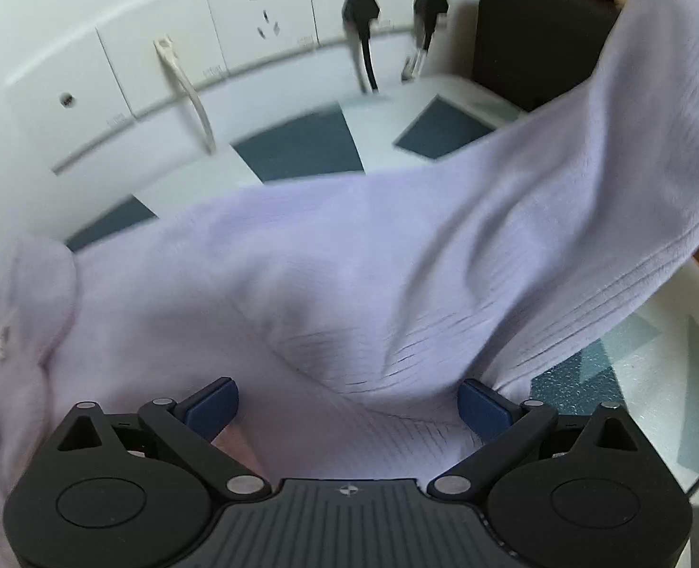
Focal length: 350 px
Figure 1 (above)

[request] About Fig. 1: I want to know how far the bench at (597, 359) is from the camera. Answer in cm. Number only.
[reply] 14.2
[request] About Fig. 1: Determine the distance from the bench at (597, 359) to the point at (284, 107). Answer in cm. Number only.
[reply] 30.5
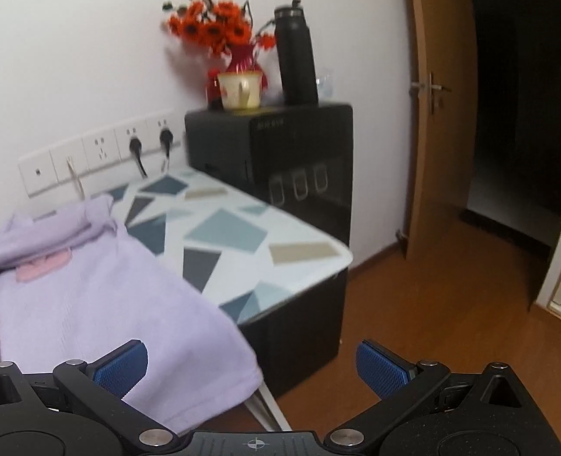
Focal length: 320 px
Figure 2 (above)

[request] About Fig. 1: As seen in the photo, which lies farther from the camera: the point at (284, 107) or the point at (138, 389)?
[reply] point at (284, 107)
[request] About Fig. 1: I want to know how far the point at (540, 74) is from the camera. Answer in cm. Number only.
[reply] 24.1
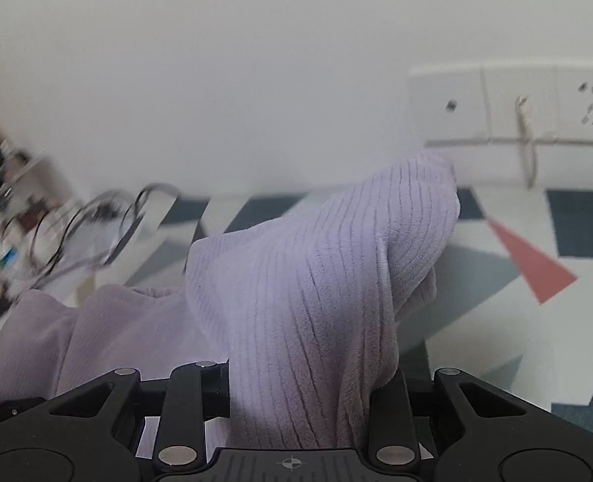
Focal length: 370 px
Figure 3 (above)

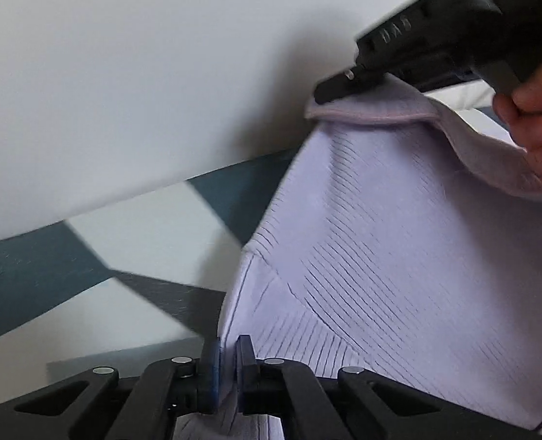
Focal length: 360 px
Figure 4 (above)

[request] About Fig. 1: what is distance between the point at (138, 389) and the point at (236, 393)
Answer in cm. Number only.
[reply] 5.8
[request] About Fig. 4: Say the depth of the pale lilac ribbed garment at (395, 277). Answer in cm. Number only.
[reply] 19.8
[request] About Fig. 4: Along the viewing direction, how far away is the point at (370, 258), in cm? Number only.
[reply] 20.2
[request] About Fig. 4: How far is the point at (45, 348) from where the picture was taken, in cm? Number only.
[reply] 15.6
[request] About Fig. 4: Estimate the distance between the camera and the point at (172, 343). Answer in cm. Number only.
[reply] 16.9
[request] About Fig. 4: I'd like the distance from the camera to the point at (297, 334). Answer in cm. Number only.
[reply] 16.8
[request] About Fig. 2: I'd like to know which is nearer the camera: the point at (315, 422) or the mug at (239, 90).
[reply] mug at (239, 90)
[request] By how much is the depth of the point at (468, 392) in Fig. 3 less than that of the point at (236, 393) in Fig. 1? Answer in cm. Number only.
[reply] 5.0
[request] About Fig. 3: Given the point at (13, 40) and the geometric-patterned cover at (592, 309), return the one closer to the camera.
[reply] geometric-patterned cover at (592, 309)
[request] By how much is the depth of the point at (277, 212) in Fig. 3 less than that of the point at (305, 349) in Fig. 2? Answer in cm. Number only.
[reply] 46.2
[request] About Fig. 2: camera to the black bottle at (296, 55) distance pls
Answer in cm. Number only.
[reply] 68.8
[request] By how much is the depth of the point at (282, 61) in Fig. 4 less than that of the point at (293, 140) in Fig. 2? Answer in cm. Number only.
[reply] 41.4
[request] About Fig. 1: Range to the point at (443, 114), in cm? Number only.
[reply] 26.3
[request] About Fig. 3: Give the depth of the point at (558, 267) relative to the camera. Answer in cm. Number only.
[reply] 29.3
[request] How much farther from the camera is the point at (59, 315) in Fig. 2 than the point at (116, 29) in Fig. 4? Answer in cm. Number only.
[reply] 12.4
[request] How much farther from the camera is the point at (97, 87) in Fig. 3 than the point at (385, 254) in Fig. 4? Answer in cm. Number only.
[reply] 36.4
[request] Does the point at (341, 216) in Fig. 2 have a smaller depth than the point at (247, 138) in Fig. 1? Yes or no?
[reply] No
